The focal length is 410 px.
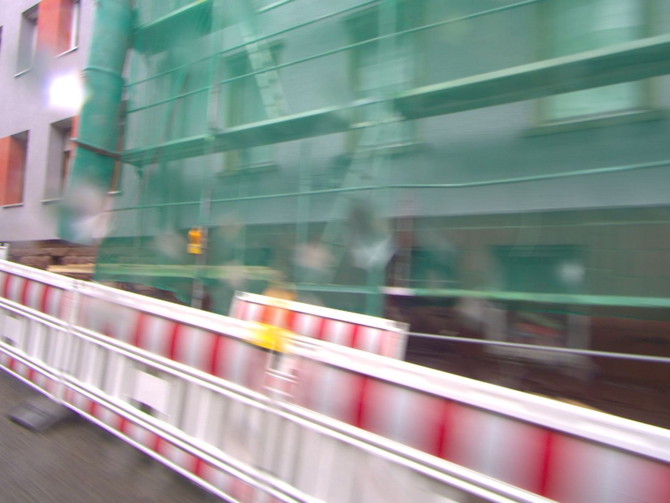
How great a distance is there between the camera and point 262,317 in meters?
4.75

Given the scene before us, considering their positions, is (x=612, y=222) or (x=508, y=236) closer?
(x=612, y=222)

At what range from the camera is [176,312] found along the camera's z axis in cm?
707

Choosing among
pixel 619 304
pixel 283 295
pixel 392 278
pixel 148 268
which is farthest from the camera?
pixel 148 268

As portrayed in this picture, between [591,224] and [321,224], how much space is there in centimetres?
306

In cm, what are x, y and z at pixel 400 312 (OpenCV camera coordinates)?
(75, 67, 477)

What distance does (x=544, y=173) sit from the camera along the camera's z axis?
4.43m

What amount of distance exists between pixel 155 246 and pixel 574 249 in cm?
661

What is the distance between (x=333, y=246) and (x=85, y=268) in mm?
5160

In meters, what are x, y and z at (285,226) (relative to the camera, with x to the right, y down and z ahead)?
(-0.70, -0.34, 5.90)

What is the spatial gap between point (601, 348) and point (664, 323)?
0.66 meters

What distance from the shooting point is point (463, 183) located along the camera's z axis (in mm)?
4854

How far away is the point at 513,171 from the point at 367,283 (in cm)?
203

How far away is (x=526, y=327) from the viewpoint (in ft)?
15.6

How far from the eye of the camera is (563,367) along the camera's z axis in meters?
4.27

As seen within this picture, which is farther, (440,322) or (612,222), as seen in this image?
(440,322)

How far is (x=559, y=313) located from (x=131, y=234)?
6010 millimetres

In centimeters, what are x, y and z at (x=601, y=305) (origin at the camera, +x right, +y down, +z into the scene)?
(215, 42, 337)

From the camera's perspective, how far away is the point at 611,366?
157 inches

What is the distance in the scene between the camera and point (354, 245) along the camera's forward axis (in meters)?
5.26

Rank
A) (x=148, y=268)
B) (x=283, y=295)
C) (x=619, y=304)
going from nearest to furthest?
(x=283, y=295) < (x=619, y=304) < (x=148, y=268)

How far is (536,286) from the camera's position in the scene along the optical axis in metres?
4.35

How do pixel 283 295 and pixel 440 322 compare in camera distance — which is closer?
pixel 283 295
